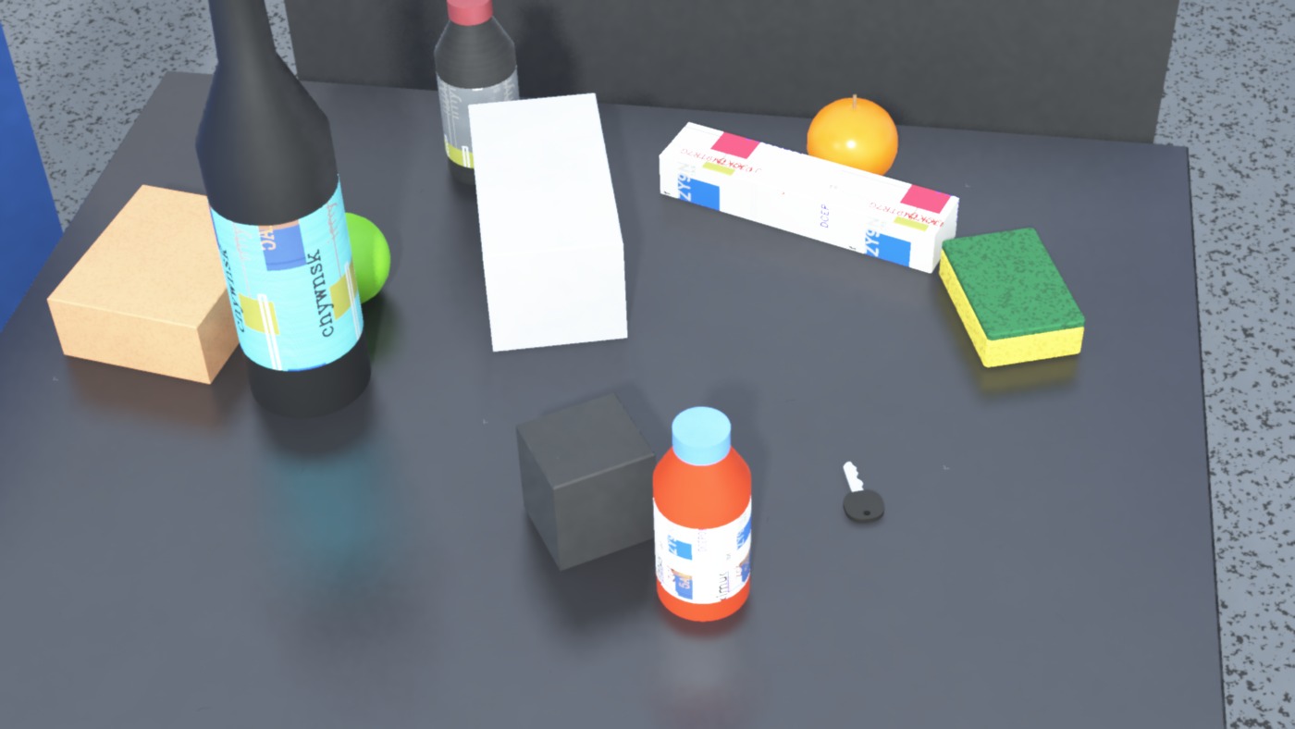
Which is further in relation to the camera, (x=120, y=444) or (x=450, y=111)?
(x=450, y=111)

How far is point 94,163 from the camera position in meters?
2.41

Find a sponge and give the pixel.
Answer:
[1011, 297]

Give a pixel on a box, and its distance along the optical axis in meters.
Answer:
(151, 291), 1.193 meters

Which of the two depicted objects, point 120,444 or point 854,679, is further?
point 120,444

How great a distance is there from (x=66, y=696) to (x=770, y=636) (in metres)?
0.38

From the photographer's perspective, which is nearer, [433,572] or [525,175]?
[433,572]

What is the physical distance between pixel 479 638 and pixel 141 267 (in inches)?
14.05

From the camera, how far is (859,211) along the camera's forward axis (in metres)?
1.26

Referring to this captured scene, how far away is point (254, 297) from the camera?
1.11 m

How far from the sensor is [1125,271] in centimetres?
125.6

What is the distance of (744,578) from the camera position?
103.9cm

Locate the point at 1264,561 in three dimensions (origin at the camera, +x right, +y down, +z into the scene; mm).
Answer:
(603, 192, 1860)

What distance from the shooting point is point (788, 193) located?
1.28 meters

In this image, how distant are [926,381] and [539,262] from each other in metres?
0.25

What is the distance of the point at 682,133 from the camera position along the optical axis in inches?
52.29

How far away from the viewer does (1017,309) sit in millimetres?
1187

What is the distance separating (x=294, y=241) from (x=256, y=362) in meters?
0.10

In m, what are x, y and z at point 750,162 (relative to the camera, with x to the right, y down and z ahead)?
(0.070, -0.138, 1.301)
